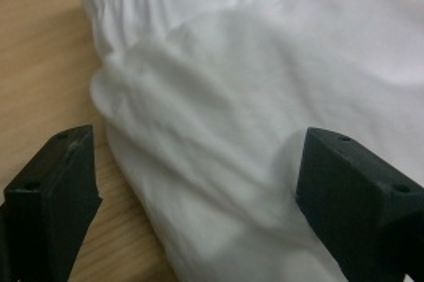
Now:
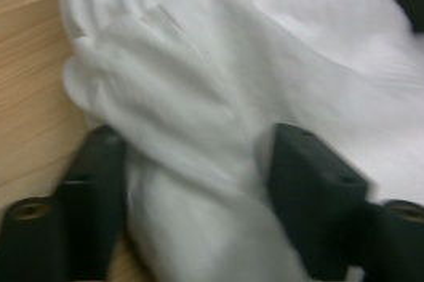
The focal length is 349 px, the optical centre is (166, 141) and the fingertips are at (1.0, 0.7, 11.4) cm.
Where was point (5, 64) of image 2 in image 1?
[39, 59]
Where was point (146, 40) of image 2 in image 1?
[169, 58]
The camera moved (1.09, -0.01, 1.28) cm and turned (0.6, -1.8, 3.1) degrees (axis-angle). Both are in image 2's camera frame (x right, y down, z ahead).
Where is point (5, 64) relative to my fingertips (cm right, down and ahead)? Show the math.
In image 1: (39, 59)
Lens distortion: small
Corrected for the turn = (39, 59) rotated by (-0.6, 1.8, -3.1) degrees = (47, 70)
Shift in x = 47 - 5 = 42 px
Pixels from centre = 47 - 166 = -119 px
Depth = (focal length * move right - pixels from centre * move ahead) / shift = (349 * 1.09 - (-119) * 1.28) / 42 = (380.41 - (-152.32)) / 42 = 532.73 / 42 = 12.7 cm
Right of the camera = (x - centre x) * depth / focal length = (5 - 166) * 12.7 / 349 = -5.9 cm
Down from the camera = (y - centre y) * depth / focal length = (64 - 141) * 12.7 / 349 = -2.8 cm
From the fingertips = (right, down, depth) - fingertips = (-5.9, -2.8, 12.7) - (1.0, 0.7, 11.4) = (-6.9, -3.5, 1.3) cm
Between the fingers? no
